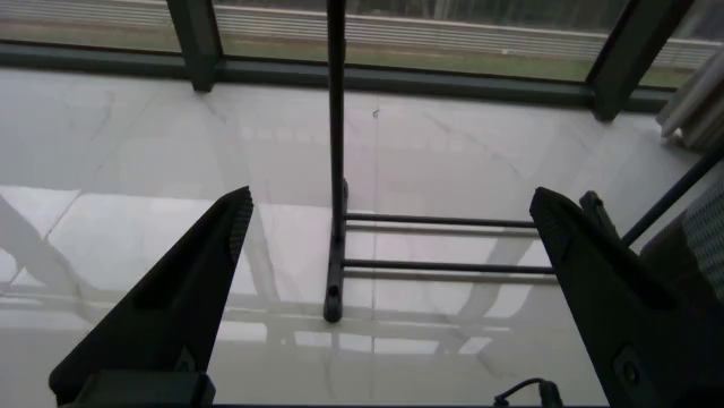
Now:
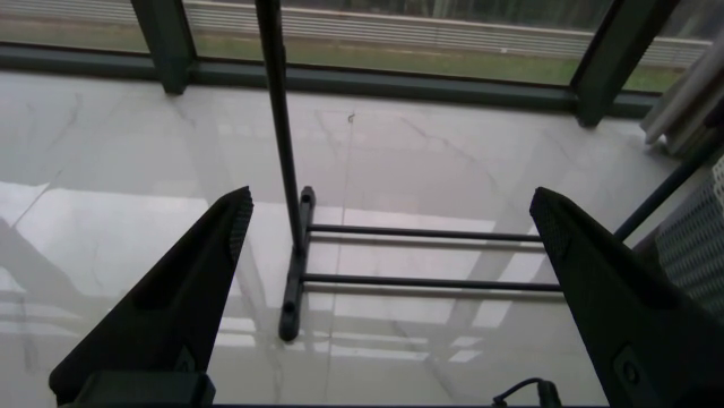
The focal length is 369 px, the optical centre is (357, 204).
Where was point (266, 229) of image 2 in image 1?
[306, 218]
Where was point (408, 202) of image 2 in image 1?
[437, 193]
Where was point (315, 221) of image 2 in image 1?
[349, 210]
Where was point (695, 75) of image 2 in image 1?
[710, 69]
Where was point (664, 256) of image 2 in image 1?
[693, 238]
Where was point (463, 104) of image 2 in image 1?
[482, 100]
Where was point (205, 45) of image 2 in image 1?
[231, 45]
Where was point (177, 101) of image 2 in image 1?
[205, 98]
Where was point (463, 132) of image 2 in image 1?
[484, 126]
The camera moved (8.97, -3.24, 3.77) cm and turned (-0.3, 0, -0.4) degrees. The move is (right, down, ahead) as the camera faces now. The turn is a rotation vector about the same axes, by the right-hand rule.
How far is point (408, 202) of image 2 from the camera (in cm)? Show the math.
In image 1: (437, 193)
Lens distortion: small
Without the rotation = (437, 193) rotated by (0.3, 0, 0.4) degrees = (437, 192)
Shift in x = 437 - 408 = 29 px
Pixels from centre = 437 - 357 = 80 px
Depth = (focal length * move right - pixels from centre * move ahead) / shift = (369 * 8.97 - 80 * 3.77) / 29 = (3309.93 - 301.6) / 29 = 3008.33 / 29 = 103.7 cm
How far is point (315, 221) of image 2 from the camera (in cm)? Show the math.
In image 1: (349, 210)
Lens distortion: small
Without the rotation = (349, 210) rotated by (0.3, 0, 0.4) degrees = (349, 208)
Shift in x = 349 - 315 = 34 px
Pixels from centre = 349 - 357 = -8 px
Depth = (focal length * move right - pixels from centre * move ahead) / shift = (369 * 8.97 - (-8) * 3.77) / 34 = (3309.93 - (-30.16)) / 34 = 3340.09 / 34 = 98.2 cm
